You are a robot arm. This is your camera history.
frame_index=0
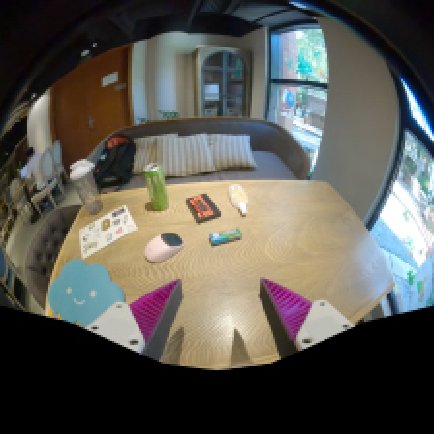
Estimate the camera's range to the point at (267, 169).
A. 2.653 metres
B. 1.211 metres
B.
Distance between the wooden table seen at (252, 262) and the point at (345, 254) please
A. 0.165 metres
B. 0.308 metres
B.
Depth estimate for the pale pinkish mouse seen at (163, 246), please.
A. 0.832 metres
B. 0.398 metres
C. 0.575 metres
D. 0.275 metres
B.
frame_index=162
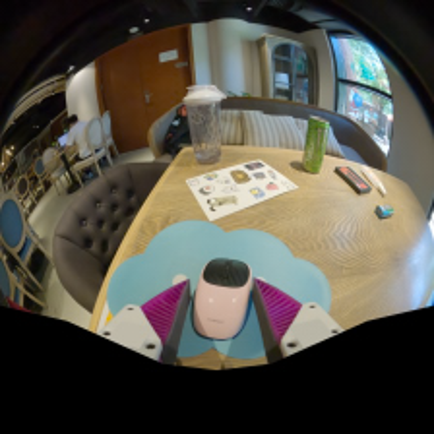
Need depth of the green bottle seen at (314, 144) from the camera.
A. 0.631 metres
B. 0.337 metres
B.
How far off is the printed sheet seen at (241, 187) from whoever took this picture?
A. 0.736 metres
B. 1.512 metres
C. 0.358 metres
C.
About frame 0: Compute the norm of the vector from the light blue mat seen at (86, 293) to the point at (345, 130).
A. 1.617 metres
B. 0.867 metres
A.
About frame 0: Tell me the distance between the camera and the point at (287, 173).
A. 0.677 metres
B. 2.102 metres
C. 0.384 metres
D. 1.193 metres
D.
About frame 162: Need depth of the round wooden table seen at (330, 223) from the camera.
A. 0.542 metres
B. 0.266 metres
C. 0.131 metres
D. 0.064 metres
B.
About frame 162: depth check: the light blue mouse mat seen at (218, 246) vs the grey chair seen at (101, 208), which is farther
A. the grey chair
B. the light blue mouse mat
A.
